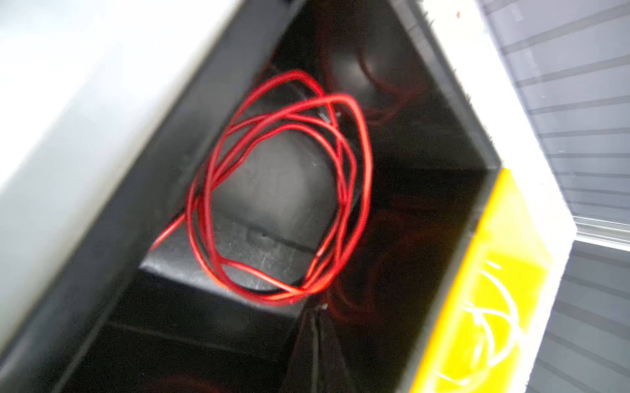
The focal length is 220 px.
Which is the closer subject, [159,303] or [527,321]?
[159,303]

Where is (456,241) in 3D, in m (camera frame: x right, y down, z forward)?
(0.065, 0.019, 0.102)

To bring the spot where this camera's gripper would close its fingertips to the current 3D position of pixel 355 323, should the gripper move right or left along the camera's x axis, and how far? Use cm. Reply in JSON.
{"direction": "right", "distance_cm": 2.3}

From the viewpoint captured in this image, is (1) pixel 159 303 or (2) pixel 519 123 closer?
(1) pixel 159 303

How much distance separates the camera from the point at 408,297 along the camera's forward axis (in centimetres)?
10.6

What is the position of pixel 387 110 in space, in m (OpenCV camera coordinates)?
(0.035, -0.039, 0.106)

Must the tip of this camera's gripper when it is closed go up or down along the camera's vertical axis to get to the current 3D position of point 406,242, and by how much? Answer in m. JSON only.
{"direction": "up", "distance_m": 0.027}

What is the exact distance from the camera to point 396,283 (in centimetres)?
11.5

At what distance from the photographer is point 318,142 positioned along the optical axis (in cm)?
14.1

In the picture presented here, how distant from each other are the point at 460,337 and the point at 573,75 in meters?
0.312

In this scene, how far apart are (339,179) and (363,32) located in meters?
0.084

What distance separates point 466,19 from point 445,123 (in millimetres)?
181

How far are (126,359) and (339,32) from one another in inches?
6.09

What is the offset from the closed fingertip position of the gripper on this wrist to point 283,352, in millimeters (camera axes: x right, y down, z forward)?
(-20, 45, 51)

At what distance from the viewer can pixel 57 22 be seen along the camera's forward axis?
3.29 inches

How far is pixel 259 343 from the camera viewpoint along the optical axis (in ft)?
0.455

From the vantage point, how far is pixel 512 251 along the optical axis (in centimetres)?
15.7

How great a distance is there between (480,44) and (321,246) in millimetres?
241

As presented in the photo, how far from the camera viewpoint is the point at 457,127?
93 mm

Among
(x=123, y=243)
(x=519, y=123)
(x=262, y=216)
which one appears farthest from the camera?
(x=519, y=123)

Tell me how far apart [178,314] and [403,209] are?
0.134 meters

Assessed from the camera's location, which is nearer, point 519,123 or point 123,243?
point 123,243

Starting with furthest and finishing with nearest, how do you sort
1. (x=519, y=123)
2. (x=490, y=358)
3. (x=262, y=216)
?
(x=519, y=123) → (x=490, y=358) → (x=262, y=216)

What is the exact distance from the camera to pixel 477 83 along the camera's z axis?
0.221 meters

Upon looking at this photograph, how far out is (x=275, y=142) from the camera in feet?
0.419

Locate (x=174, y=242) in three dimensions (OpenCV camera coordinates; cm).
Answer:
(-6.9, 2.1, 10.8)

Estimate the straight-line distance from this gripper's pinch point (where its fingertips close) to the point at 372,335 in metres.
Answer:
0.037
